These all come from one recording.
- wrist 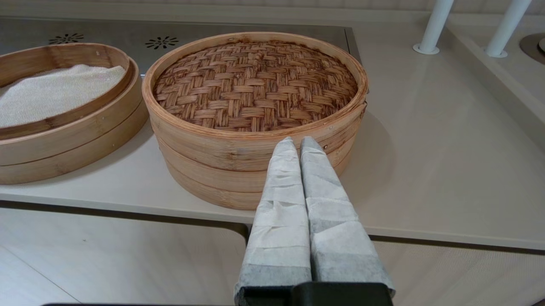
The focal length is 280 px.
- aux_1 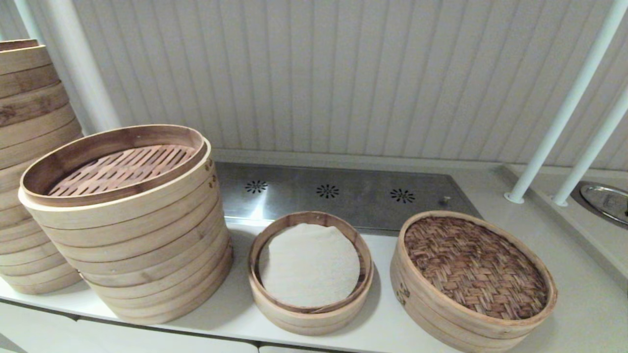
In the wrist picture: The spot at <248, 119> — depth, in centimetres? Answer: 30.3 centimeters.
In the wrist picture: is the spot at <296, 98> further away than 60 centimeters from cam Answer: No.
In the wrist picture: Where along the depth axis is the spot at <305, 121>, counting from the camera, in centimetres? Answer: 30.2 centimeters.
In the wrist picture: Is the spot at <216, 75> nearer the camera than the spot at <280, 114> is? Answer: No.
